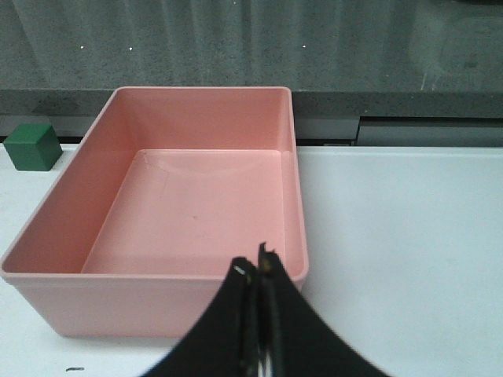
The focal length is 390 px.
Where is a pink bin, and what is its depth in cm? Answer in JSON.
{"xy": [148, 302], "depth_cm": 31.3}
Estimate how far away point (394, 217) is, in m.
0.476
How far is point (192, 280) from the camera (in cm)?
28.9
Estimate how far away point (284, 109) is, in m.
0.524
